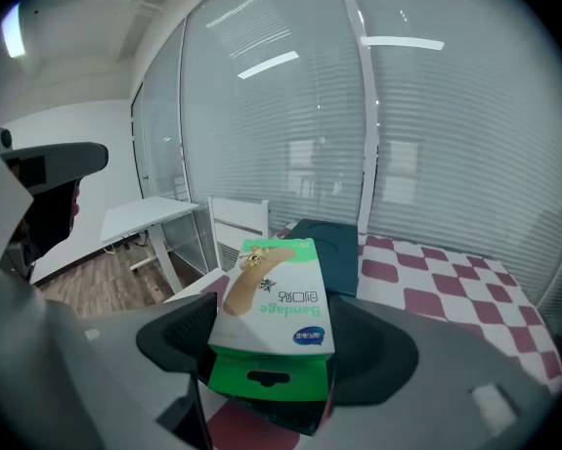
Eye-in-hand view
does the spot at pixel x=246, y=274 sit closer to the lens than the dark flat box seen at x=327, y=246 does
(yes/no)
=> yes
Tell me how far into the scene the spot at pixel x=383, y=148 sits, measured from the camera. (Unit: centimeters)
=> approx. 35.4 centimeters
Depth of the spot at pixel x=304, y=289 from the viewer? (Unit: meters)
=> approx. 0.093 meters
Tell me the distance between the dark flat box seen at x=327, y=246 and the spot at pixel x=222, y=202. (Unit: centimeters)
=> approx. 49.8 centimeters
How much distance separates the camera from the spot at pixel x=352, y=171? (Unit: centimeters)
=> approx. 42.7 centimeters
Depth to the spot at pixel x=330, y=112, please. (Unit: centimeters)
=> approx. 38.6 centimeters
